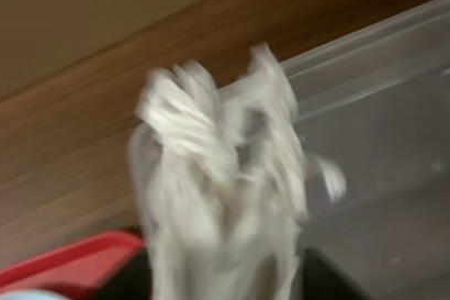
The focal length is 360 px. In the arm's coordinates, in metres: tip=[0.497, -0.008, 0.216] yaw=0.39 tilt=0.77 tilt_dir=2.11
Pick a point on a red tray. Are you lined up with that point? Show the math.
Red tray: pixel (69, 270)
Going straight down, the gripper lands at: (266, 257)
Gap right in the image: about -0.179 m
Gap up in the image: about -0.012 m
Image right, in the arm's axes = (cos(yaw), sin(yaw)) = (cos(0.39), sin(0.39)) = (0.925, 0.380)
Image up, in the arm's axes = (-sin(yaw), cos(yaw)) = (-0.380, 0.925)
Move = gap right * image right + gap up * image up = -0.179 * (0.925, 0.380) + (-0.012) * (-0.380, 0.925) = (-0.161, -0.079) m
Goal = tip + move = (0.497, -0.008) + (-0.161, -0.079) = (0.336, -0.087) m
Distance to move = sqrt((-0.161)^2 + (-0.079)^2) = 0.179 m
Lined up (within 0.02 m)? 0.179 >= 0.02, so no
